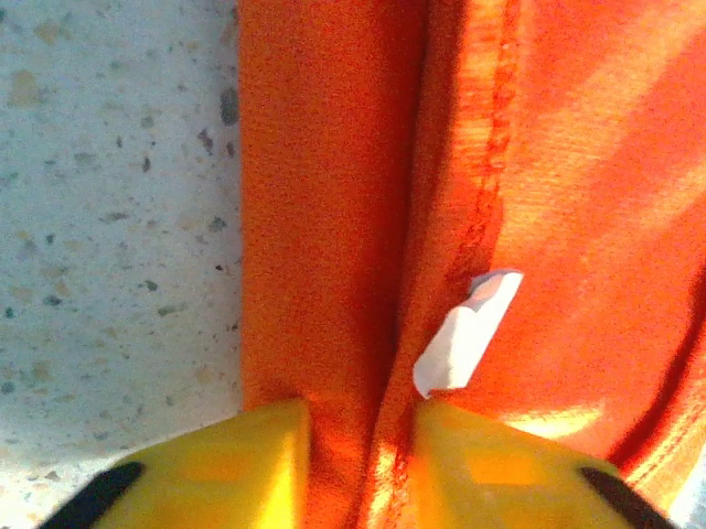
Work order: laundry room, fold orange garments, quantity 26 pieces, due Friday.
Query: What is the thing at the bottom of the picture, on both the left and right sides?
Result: Those are the yellow fingers of a gripper.
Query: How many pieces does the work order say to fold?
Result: 26 pieces
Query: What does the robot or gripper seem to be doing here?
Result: It seems to be handling a piece of orange-red fabric, perhaps a garment, on a speckled surface.
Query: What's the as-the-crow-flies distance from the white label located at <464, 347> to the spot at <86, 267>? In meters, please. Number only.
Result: 0.07
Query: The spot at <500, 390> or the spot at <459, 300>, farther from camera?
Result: spot at <500, 390>
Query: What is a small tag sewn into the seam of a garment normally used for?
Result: Showing care, size or brand information.
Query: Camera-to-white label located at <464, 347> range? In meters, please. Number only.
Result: 0.09
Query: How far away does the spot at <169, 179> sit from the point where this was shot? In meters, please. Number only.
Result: 0.07
